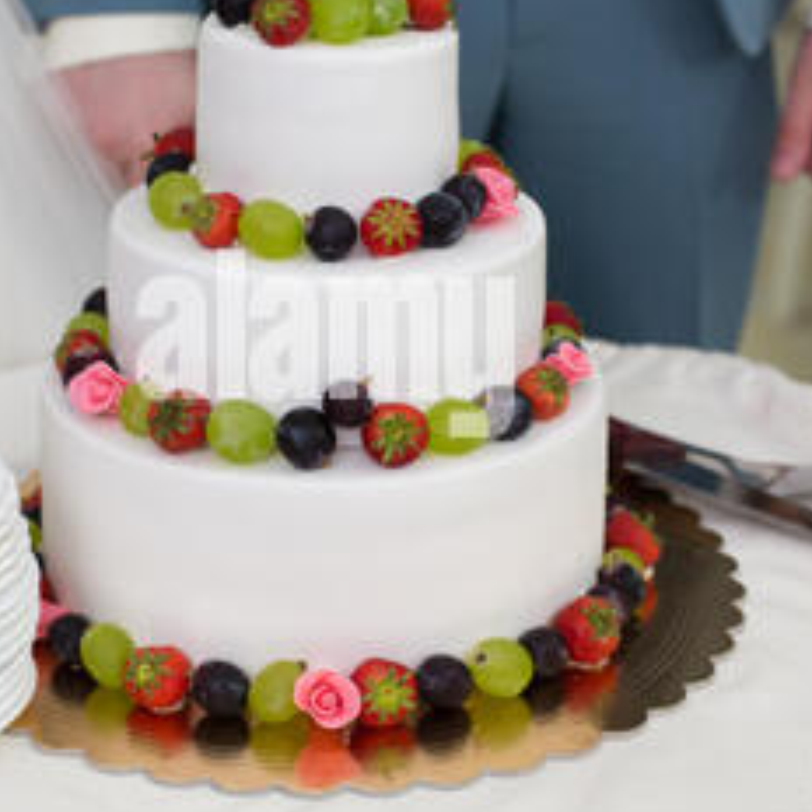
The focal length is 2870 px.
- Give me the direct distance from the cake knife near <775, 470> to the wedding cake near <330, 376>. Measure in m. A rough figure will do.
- 0.4 meters
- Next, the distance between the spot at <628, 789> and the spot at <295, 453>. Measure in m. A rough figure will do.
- 0.2 meters
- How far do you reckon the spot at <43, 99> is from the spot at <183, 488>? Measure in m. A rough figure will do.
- 0.5 meters
